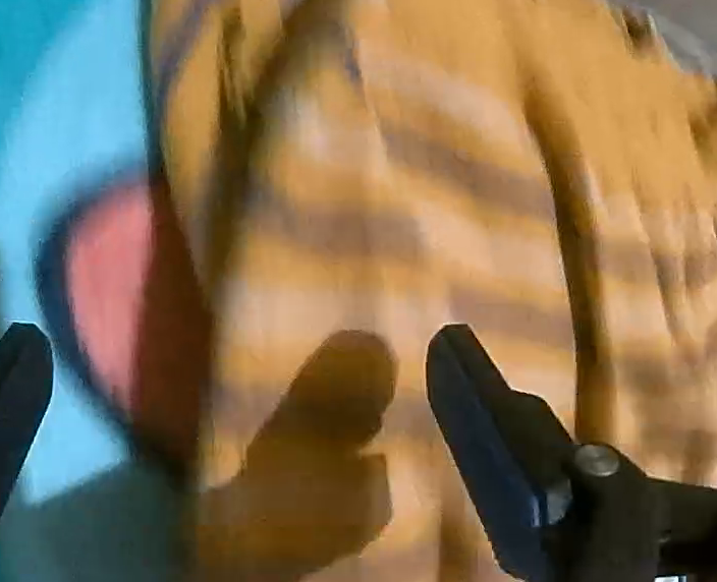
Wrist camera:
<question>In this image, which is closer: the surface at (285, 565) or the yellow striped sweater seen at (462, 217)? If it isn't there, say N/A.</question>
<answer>surface at (285, 565)</answer>
